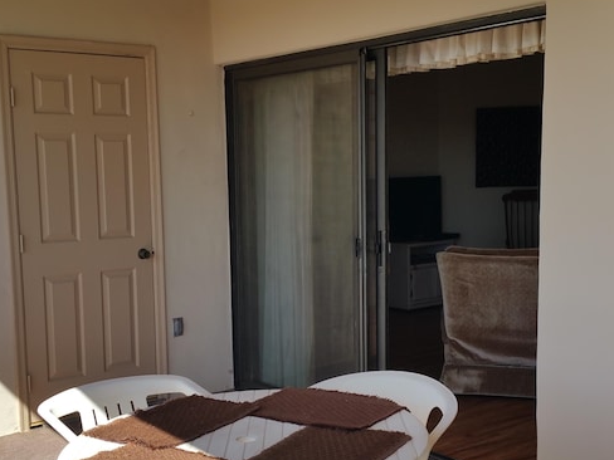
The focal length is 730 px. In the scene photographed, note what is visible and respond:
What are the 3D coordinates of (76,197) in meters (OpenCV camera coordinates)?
(-1.36, -0.19, 4.30)

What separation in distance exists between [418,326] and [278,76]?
9.64 ft

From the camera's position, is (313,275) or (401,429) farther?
(313,275)

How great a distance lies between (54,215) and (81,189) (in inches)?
8.6

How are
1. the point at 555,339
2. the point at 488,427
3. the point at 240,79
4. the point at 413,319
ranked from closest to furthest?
the point at 555,339, the point at 488,427, the point at 240,79, the point at 413,319

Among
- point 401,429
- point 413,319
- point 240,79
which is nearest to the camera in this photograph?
point 401,429

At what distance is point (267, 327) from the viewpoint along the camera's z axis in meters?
4.69

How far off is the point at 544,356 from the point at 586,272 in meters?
0.41

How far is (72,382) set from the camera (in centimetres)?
433

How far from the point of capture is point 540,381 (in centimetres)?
300

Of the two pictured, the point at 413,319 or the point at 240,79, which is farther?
the point at 413,319

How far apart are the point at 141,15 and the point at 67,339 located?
2015 millimetres

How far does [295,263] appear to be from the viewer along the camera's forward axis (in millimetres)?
4387

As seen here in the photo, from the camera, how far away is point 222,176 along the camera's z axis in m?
4.81

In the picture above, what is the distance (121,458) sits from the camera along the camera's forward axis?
182 centimetres

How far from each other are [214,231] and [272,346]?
85 cm

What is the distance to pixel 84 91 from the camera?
428 cm

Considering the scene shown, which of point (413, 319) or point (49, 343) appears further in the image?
point (413, 319)

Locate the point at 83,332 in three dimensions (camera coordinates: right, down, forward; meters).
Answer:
(-1.34, 0.61, 4.37)

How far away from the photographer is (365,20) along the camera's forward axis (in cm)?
366

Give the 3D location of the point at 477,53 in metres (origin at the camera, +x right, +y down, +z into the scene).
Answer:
(0.79, -0.82, 3.37)

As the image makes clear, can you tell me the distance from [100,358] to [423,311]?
3524mm

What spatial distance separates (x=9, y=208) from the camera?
13.3 feet
